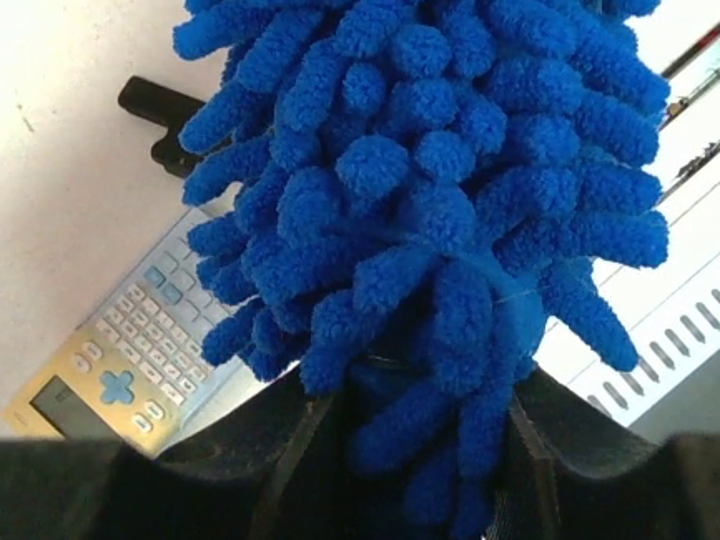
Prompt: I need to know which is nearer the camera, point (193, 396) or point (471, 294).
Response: Point (471, 294).

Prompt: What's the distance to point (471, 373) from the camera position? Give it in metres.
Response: 0.10 metres.

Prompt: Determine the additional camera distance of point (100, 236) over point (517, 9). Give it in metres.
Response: 0.29 metres.

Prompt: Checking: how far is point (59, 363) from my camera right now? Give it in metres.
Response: 0.37 metres.

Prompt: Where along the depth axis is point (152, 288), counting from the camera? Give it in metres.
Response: 0.36 metres.

